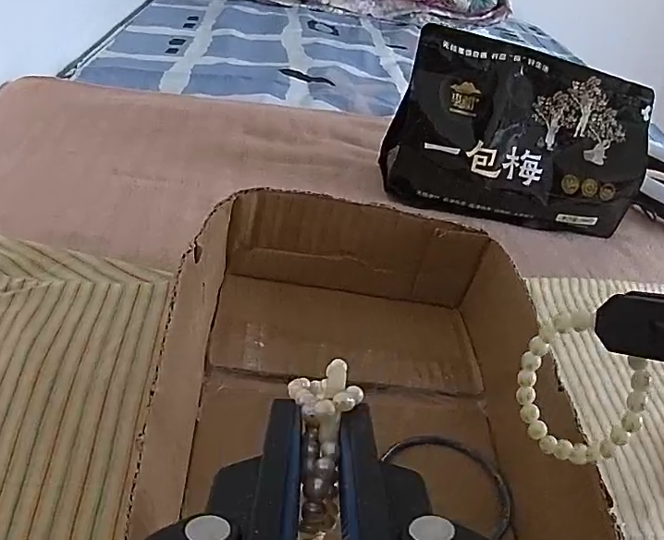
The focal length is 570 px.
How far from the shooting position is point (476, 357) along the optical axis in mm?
330

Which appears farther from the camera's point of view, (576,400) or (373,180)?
(373,180)

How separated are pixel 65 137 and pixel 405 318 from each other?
33.6 centimetres

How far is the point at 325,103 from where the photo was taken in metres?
0.650

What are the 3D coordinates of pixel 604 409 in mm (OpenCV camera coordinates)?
(171, 87, 322)

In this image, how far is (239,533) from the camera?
0.075 metres

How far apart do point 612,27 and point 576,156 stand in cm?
149.5

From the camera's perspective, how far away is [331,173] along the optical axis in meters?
0.499

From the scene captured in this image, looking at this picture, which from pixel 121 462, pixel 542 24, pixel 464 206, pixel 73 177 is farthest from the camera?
pixel 542 24

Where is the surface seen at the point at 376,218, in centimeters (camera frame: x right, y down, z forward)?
(2.7, -3.0, 33.6)

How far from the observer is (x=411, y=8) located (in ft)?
3.645

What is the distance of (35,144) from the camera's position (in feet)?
1.437

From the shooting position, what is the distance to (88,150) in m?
0.452

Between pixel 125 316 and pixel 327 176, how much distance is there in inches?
9.65

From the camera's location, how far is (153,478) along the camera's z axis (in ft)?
0.616

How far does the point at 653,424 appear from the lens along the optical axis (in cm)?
31.8

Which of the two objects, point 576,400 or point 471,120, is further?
point 471,120

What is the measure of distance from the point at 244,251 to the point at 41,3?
17.94 inches

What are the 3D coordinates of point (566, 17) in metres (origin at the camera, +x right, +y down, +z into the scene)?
(0.747, -0.801, 1.574)

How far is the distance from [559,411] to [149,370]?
20.3 centimetres

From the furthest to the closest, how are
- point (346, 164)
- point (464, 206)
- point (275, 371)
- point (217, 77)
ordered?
point (217, 77) → point (346, 164) → point (464, 206) → point (275, 371)

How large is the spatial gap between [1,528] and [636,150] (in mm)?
546

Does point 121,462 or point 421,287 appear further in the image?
point 421,287
